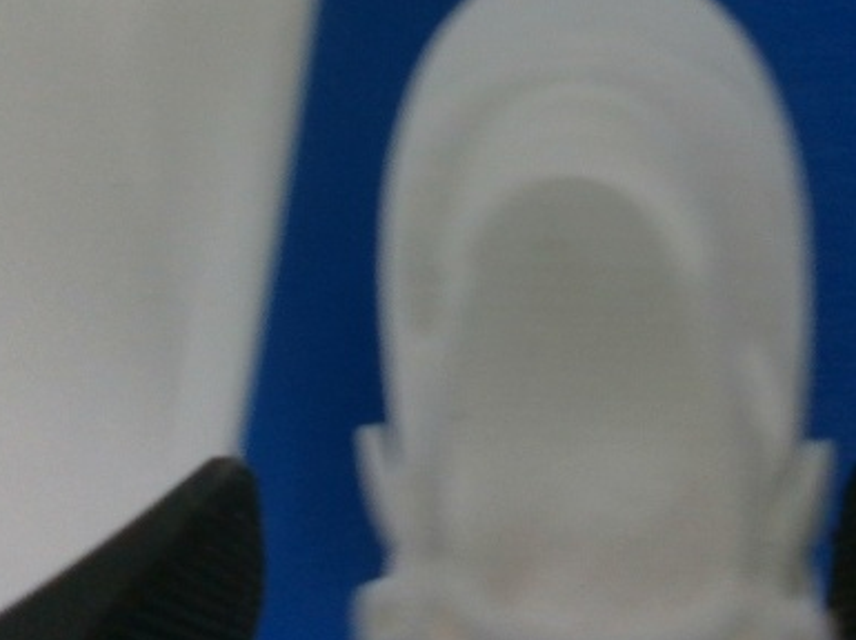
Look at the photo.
To be level with the shoe, the gripper must still advance 23mm.
Getting the TCP in line with the shoe takes 7mm to the right and 22mm up.
